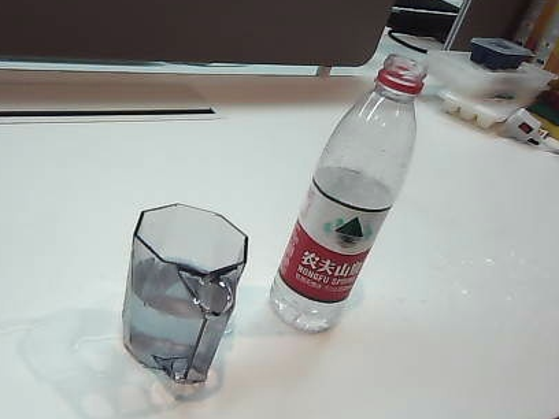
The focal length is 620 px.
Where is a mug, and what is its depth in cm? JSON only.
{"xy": [180, 293], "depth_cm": 40.3}
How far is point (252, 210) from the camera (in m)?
0.69
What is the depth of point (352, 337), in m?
0.54
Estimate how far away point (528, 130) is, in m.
1.07
